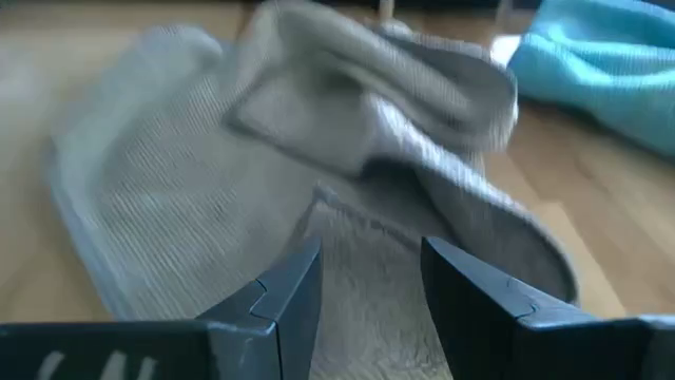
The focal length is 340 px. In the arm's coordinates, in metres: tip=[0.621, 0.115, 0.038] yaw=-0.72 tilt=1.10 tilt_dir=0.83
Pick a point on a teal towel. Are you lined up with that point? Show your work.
Teal towel: at (592, 63)
Where the gripper would land if it went straight down: (362, 298)
Offset right in the picture ~ 0.149 m
Offset up in the picture ~ 0.144 m
Picture right, in the arm's axes = (cos(yaw), sin(yaw)) = (cos(-0.72), sin(-0.72)) = (0.752, -0.659)
Picture up, in the arm's axes = (-sin(yaw), cos(yaw)) = (0.659, 0.752)
Move = offset right * picture right + offset up * picture up = 0.149 * (0.752, -0.659) + 0.144 * (0.659, 0.752) = (0.207, 0.010) m
Target = tip + move = (0.621, 0.115) + (0.207, 0.010) = (0.828, 0.125) m
Distance to move = sqrt(0.207**2 + 0.010**2) = 0.207 m
Lined up (within 0.02 m)? 0.207 >= 0.02, so no
